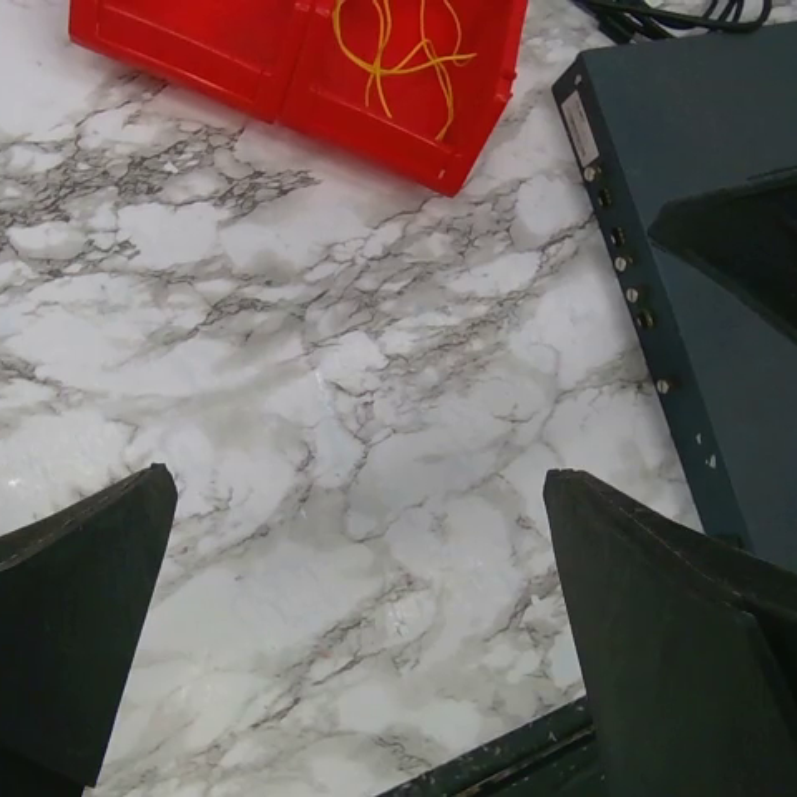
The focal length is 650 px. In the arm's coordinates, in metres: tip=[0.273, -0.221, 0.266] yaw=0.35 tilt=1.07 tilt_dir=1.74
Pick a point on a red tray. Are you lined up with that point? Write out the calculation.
Red tray: pixel (308, 75)
Where the gripper would land if lowered straight down: (247, 506)
Offset right in the picture ≈ 0.019 m
Offset up in the picture ≈ 0.243 m
Picture right, in the arm's axes = (cos(yaw), sin(yaw)) = (cos(0.35), sin(0.35)) = (0.939, 0.343)
Picture up, in the arm's axes = (-sin(yaw), cos(yaw)) = (-0.343, 0.939)
Move = offset right * picture right + offset up * picture up = 0.019 * (0.939, 0.343) + 0.243 * (-0.343, 0.939) = (-0.066, 0.235) m
Goal = tip + move = (0.273, -0.221) + (-0.066, 0.235) = (0.207, 0.014) m
Distance to move = sqrt((-0.066)^2 + 0.235^2) = 0.244 m
Lined up (within 0.02 m)? 0.244 >= 0.02, so no
